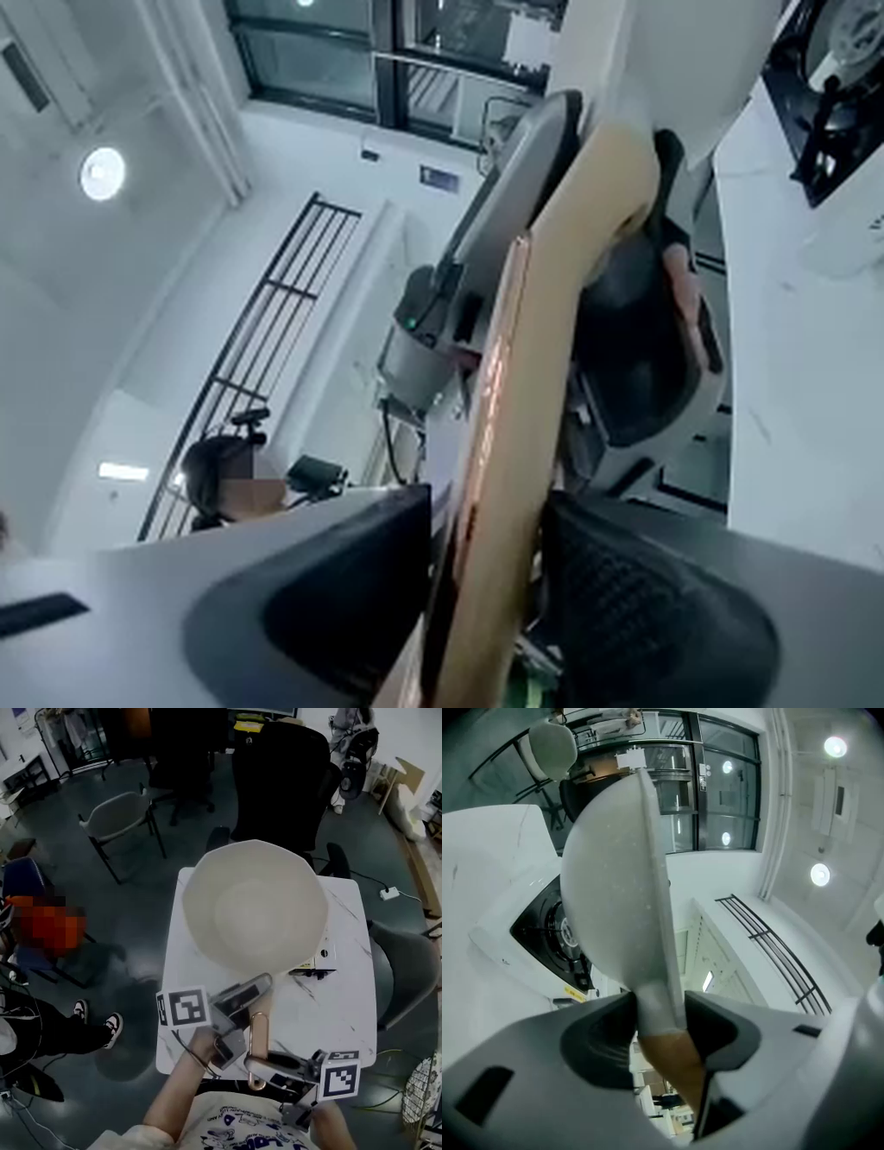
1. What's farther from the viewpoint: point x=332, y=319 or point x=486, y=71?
point x=332, y=319
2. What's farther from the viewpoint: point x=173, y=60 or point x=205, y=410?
point x=205, y=410
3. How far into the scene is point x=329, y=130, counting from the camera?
3.74 meters
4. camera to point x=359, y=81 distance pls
3.49 meters
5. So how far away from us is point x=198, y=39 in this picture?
2.93 meters
